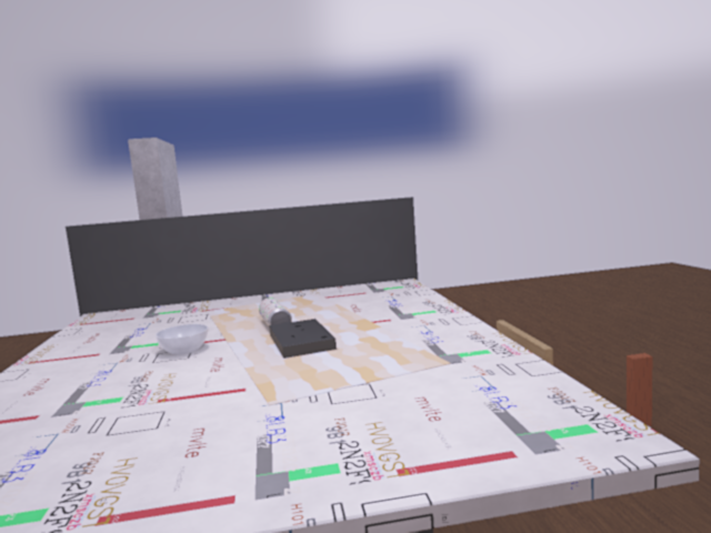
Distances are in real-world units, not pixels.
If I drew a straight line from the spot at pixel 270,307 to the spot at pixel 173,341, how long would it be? 22.9 cm
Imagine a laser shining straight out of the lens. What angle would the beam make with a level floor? 9°
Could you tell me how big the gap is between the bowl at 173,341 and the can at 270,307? 12.4 cm
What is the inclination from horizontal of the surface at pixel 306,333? 0°
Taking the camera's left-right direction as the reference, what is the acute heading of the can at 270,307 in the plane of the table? 71°
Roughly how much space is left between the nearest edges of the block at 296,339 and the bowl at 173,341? 12.4 cm
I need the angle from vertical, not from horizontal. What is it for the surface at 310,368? 90°
